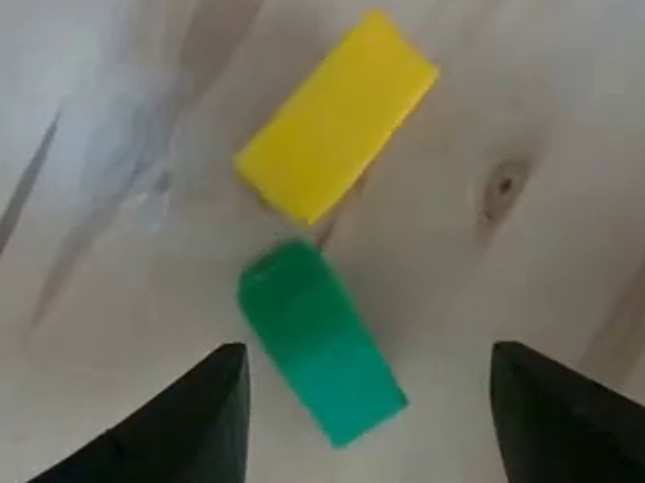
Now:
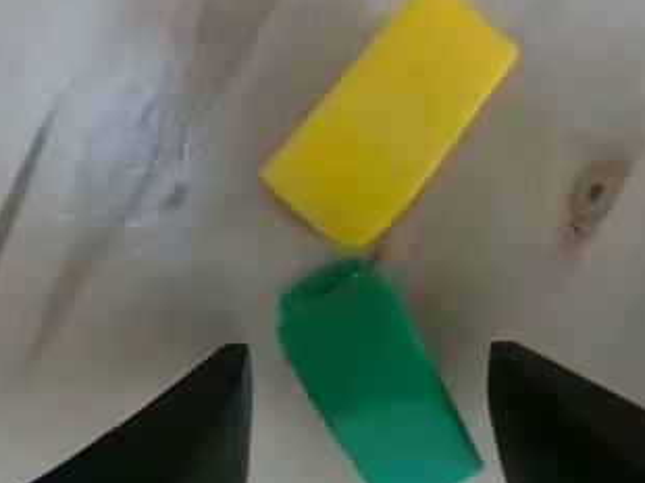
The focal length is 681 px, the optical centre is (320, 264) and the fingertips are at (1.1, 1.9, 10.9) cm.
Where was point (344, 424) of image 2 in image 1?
[295, 371]
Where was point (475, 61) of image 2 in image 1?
[403, 81]
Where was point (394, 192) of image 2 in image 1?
[336, 182]
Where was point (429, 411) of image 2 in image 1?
[364, 356]
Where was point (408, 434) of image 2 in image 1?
[347, 377]
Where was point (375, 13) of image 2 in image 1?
[327, 40]
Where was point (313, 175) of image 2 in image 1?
[275, 165]
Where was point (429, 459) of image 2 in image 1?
[364, 398]
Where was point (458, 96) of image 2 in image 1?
[388, 109]
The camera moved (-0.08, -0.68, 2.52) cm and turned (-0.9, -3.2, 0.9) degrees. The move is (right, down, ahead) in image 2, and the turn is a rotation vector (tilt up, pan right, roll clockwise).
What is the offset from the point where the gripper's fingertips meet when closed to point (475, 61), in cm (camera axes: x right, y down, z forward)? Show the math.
Same point in image 1: (403, 81)
Lens distortion: small
Without the rotation = (403, 81) rotated by (0.9, 3.2, -0.9) degrees = (439, 66)
Parallax in x = 439 - 475 = -36 px
Pixels from centre = 439 - 320 = 119 px
Depth = (focal length × move right - pixels from centre × move ahead) / parallax = (681 × (-0.08) - 119 × 2.52) / (-36) = (-54.48 - 299.88) / (-36) = -354.36 / (-36) = 9.8 cm
Right of the camera = (x - centre x) × depth / focal length = (475 - 320) × 9.8 / 681 = 2.2 cm
Down from the camera = (y - centre y) × depth / focal length = (61 - 264) × 9.8 / 681 = -2.9 cm
Offset = (right, down, depth) - fingertips = (2.2, -2.9, 9.8) - (1.1, 1.9, 10.9) = (1.1, -4.8, -1.1) cm
Between the fingers? no
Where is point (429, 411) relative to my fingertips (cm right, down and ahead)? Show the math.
Same point in image 1: (364, 356)
Lens distortion: small
Without the rotation = (364, 356) rotated by (0.9, 3.2, -0.9) degrees = (404, 345)
Parallax in y = 345 - 411 = -66 px
Pixels from centre = 345 - 264 = 81 px
Depth = (focal length × move down - pixels from centre × move ahead) / parallax = (681 × (-0.68) - 81 × 2.52) / (-66) = (-463.08 - 204.12) / (-66) = -667.2 / (-66) = 10.1 cm
Right of the camera = (x - centre x) × depth / focal length = (429 - 320) × 10.1 / 681 = 1.6 cm
Down from the camera = (y - centre y) × depth / focal length = (411 - 264) × 10.1 / 681 = 2.2 cm
Offset = (right, down, depth) - fingertips = (1.6, 2.2, 10.1) - (1.1, 1.9, 10.9) = (0.5, 0.3, -0.8) cm
Between the fingers? yes
